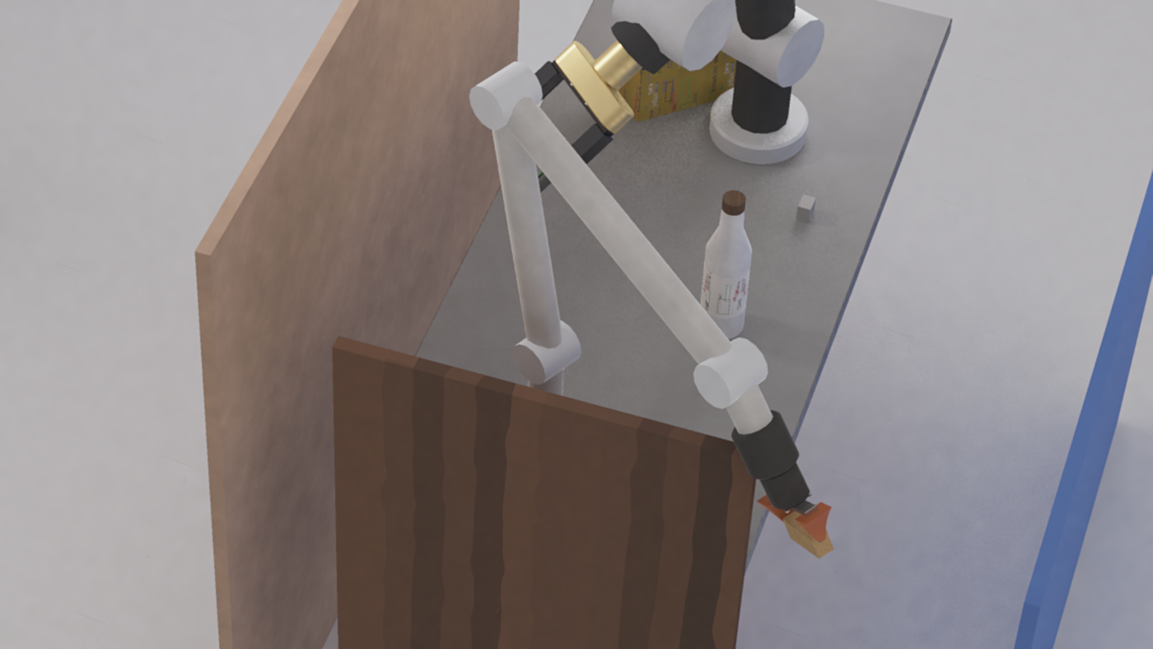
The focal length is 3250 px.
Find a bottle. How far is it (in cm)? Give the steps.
Pixel: (727, 268)
Edges: (704, 261), (749, 266)
Span in the image = sqrt((749 - 704)^2 + (266 - 261)^2) = 45 px
Real span ≈ 5.9 cm
Depth = focal length * real span / span in the image = 3250 * 5.9 / 45 = 426.1 cm
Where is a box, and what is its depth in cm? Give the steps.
Pixel: (805, 537)
Edges: (785, 517), (831, 550)
Span in the image = sqrt((831 - 785)^2 + (550 - 517)^2) = 57 px
Real span ≈ 7.0 cm
Depth = focal length * real span / span in the image = 3250 * 7.0 / 57 = 399.1 cm
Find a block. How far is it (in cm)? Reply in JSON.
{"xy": [805, 209], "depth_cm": 444.9}
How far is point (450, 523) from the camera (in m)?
4.056
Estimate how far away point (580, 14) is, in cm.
590.9
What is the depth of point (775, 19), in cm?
437.1
